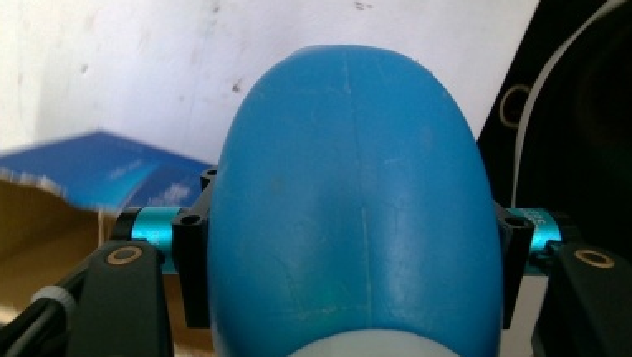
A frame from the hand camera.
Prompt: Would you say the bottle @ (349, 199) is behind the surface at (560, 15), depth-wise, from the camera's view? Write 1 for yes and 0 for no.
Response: 0

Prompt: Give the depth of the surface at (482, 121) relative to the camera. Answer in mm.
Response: 382 millimetres.

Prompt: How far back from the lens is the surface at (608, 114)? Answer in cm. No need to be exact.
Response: Roughly 39 centimetres from the viewpoint.

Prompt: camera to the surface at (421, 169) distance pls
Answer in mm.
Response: Somewhere near 73 millimetres.

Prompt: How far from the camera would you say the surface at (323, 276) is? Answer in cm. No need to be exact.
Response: Estimated at 6 centimetres.

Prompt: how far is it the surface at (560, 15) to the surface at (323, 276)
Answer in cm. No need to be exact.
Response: approx 52 centimetres

